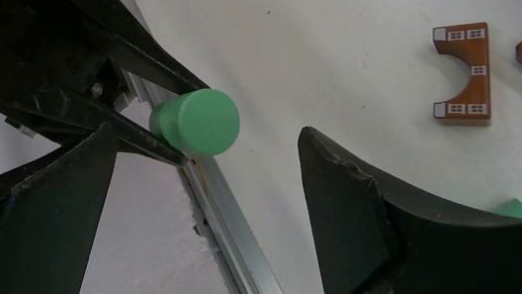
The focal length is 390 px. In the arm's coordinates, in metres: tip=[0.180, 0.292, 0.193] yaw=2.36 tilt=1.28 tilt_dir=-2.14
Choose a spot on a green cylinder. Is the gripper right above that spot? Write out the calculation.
Green cylinder: pixel (198, 122)
Going straight down, the gripper lands at: (350, 176)
Error right in the image ≈ -0.014 m
Error up in the image ≈ 0.010 m
Image right, in the arm's axes = (cos(yaw), sin(yaw)) = (cos(2.36), sin(2.36)) = (-0.710, 0.704)
Image up, in the arm's axes = (-sin(yaw), cos(yaw)) = (-0.704, -0.710)
Move = error right × image right + error up × image up = -0.014 × (-0.710, 0.704) + 0.010 × (-0.704, -0.710) = (0.003, -0.017) m
New position = tip + move = (0.180, 0.292) + (0.003, -0.017) = (0.183, 0.275) m
Length of the move = √(0.003² + (-0.017)²) = 0.017 m
Lined up (within 0.02 m)? 0.017 < 0.02, so yes
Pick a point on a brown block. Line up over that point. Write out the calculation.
Brown block: pixel (464, 41)
Going straight down, the gripper lands at: (350, 176)
Error right in the image ≈ 0.089 m
Error up in the image ≈ 0.074 m
Image right, in the arm's axes = (cos(yaw), sin(yaw)) = (cos(2.36), sin(2.36)) = (-0.710, 0.704)
Image up, in the arm's axes = (-sin(yaw), cos(yaw)) = (-0.704, -0.710)
Move = error right × image right + error up × image up = 0.089 × (-0.710, 0.704) + 0.074 × (-0.704, -0.710) = (-0.115, 0.010) m
New position = tip + move = (0.180, 0.292) + (-0.115, 0.010) = (0.065, 0.302) m
Length of the move = √((-0.115)² + 0.010²) = 0.115 m
Lined up before moving (within 0.02 m)? 0.115 ≥ 0.02, so no
